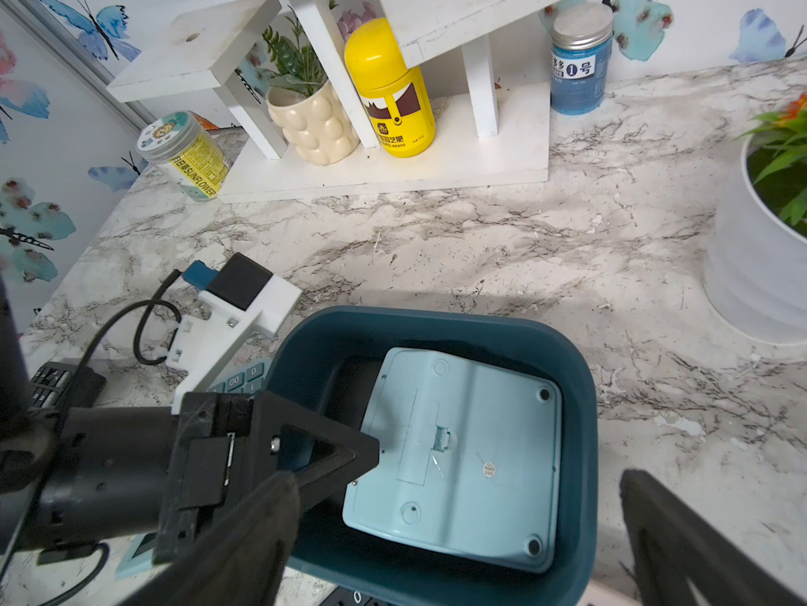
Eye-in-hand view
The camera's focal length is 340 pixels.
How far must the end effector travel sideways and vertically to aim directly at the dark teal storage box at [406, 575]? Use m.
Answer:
Left: 0.029 m / down: 0.149 m
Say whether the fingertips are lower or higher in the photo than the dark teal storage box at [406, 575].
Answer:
Higher
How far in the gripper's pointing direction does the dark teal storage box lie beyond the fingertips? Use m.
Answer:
0.055 m
